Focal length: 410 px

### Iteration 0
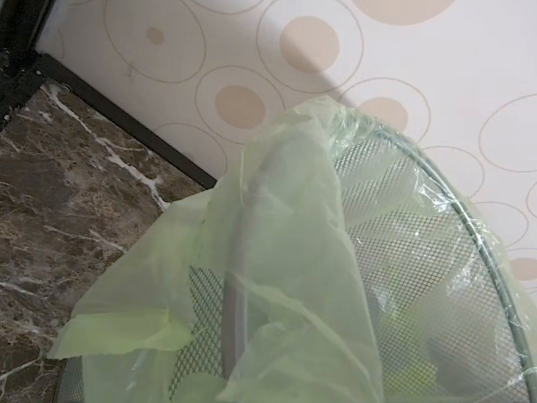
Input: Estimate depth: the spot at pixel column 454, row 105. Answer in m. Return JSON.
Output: {"result_m": 0.410}

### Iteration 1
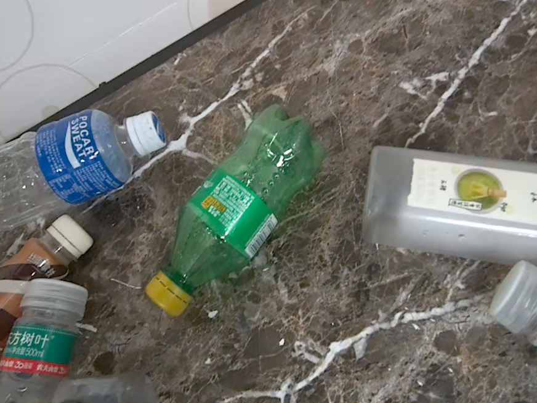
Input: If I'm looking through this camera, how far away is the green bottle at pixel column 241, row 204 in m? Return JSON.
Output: {"result_m": 0.283}
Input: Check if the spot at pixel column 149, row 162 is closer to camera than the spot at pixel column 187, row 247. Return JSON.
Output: {"result": false}
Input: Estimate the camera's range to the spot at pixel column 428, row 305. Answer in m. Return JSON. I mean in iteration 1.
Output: {"result_m": 0.289}
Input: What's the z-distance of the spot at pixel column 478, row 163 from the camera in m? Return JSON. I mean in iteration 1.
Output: {"result_m": 0.262}
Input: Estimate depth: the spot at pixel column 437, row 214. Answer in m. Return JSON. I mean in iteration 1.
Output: {"result_m": 0.255}
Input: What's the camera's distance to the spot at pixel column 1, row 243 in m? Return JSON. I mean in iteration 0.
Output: {"result_m": 0.362}
